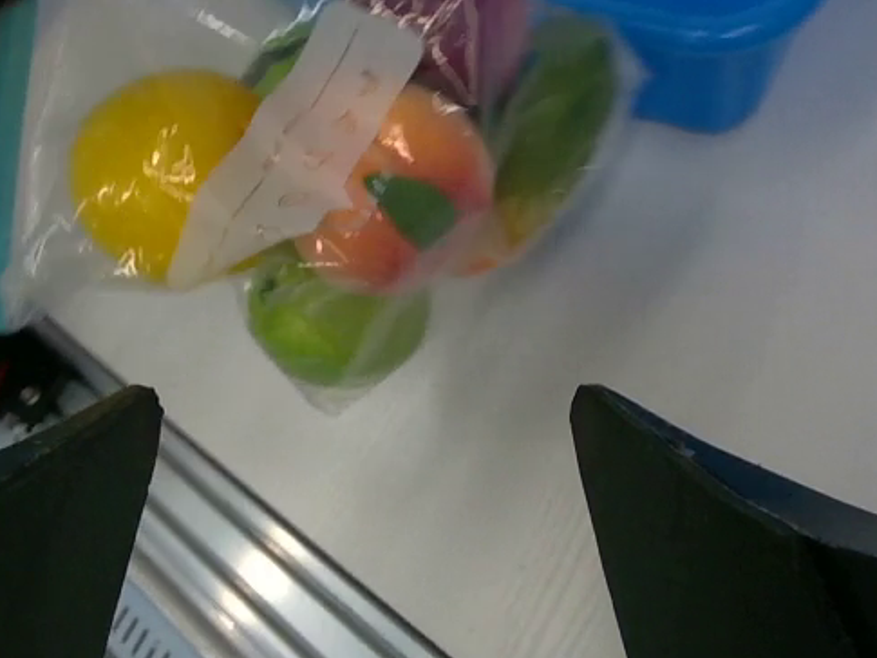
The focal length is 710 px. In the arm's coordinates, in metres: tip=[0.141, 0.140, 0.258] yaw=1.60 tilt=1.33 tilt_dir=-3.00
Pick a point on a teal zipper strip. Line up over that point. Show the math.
Teal zipper strip: at (6, 89)
Going straight down, the gripper lands at: (573, 530)
Offset right in the image ≈ -0.136 m
Offset up in the image ≈ 0.126 m
Image right, in the arm's axes = (cos(yaw), sin(yaw)) = (cos(1.60), sin(1.60)) = (-0.029, 1.000)
Image up, in the arm's axes = (-sin(yaw), cos(yaw)) = (-1.000, -0.029)
Move = offset right · image right + offset up · image up = -0.136 · (-0.029, 1.000) + 0.126 · (-1.000, -0.029) = (-0.122, -0.140) m
Goal = tip + move = (0.141, 0.140) + (-0.122, -0.140) = (0.019, 0.000) m
Distance to move = √((-0.122)² + (-0.140)²) = 0.186 m
Lined up before the move (within 0.02 m)? 0.186 ≥ 0.02, so no
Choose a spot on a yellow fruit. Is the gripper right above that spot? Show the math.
Yellow fruit: at (150, 141)
Going straight down, the gripper lands at: (573, 530)
Offset right in the image ≈ -0.085 m
Offset up in the image ≈ 0.102 m
Image right, in the arm's axes = (cos(yaw), sin(yaw)) = (cos(1.60), sin(1.60)) = (-0.029, 1.000)
Image up, in the arm's axes = (-sin(yaw), cos(yaw)) = (-1.000, -0.029)
Move = offset right · image right + offset up · image up = -0.085 · (-0.029, 1.000) + 0.102 · (-1.000, -0.029) = (-0.100, -0.088) m
Goal = tip + move = (0.141, 0.140) + (-0.100, -0.088) = (0.041, 0.052) m
Distance to move = √((-0.100)² + (-0.088)²) = 0.133 m
Lined up (within 0.02 m)? 0.133 ≥ 0.02, so no
